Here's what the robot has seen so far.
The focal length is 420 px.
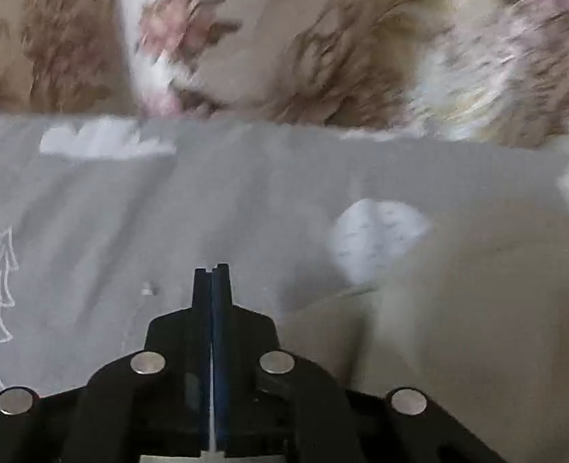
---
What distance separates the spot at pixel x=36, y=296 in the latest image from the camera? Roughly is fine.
approx. 0.15 m

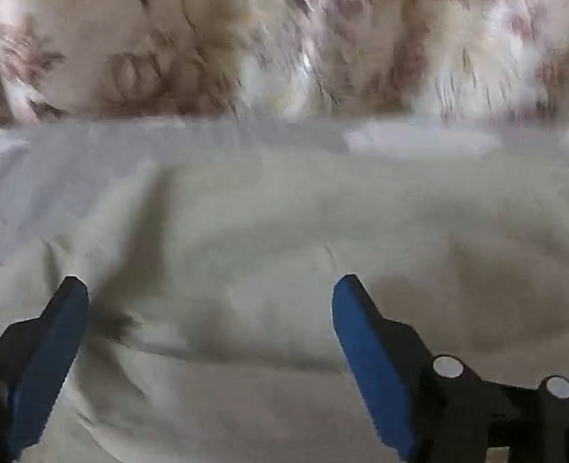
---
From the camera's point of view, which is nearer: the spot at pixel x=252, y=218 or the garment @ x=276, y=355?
the garment @ x=276, y=355

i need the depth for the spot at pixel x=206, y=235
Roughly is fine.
approx. 0.18 m

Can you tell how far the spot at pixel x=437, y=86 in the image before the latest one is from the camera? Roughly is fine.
approx. 0.33 m

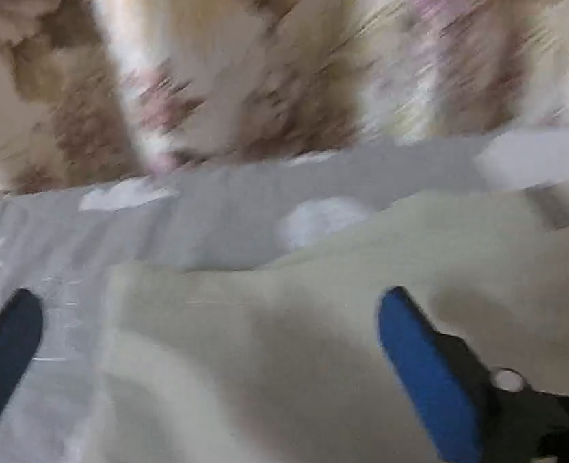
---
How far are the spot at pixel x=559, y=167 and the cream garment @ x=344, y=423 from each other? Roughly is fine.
approx. 0.28 m

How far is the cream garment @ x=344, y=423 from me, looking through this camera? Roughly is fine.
approx. 0.15 m

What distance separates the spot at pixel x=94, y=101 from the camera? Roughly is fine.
approx. 0.39 m

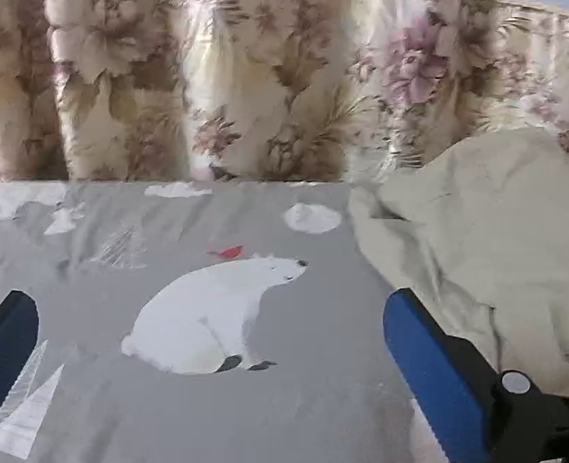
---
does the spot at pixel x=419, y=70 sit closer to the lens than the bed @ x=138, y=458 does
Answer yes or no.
no

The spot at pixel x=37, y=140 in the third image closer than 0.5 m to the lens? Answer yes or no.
yes

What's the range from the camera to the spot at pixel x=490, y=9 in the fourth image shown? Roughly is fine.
approx. 0.51 m

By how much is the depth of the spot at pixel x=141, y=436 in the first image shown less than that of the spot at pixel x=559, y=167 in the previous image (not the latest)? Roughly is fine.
0.23 m

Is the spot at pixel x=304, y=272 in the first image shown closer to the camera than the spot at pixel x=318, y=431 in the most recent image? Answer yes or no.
yes

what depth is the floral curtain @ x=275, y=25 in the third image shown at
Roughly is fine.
approx. 0.32 m

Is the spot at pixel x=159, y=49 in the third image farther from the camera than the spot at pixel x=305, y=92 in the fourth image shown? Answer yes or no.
no

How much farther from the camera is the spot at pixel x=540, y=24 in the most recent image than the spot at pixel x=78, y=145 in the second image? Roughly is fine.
0.20 m

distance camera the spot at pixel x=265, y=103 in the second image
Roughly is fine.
approx. 0.43 m

